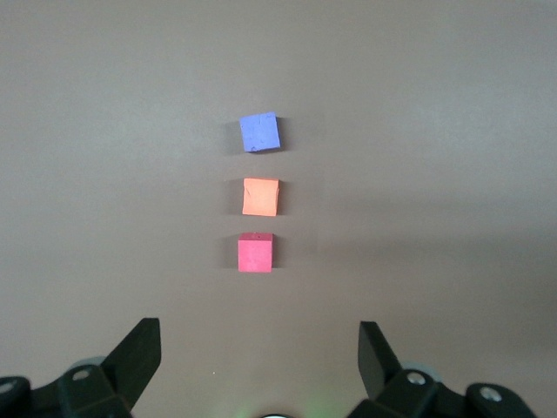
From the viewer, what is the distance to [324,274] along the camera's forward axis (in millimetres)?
672

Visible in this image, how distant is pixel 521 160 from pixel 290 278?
498 mm

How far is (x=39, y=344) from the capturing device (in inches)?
27.42

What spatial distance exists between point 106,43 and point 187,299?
50.4 centimetres

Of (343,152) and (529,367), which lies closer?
(343,152)

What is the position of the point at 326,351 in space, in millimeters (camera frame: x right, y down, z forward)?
(94, 287, 696)

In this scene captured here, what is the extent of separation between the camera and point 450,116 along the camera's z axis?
62.4 centimetres

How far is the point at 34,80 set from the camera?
2.022 feet

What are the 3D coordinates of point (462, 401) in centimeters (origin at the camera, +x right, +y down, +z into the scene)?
(5.5, 5.7, 10.2)

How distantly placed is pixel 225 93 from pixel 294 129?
5.60 inches

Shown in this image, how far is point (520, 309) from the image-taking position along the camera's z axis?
26.82 inches

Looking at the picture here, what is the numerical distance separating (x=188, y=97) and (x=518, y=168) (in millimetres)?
638

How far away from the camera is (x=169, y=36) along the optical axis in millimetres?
604

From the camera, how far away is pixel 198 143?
0.634 metres

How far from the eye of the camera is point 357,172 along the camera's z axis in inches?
25.24

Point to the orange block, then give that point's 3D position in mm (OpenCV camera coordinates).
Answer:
(260,197), at (-36, -27, 597)

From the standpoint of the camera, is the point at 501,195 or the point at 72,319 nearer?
the point at 501,195

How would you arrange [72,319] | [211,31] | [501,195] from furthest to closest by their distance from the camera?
[72,319], [501,195], [211,31]
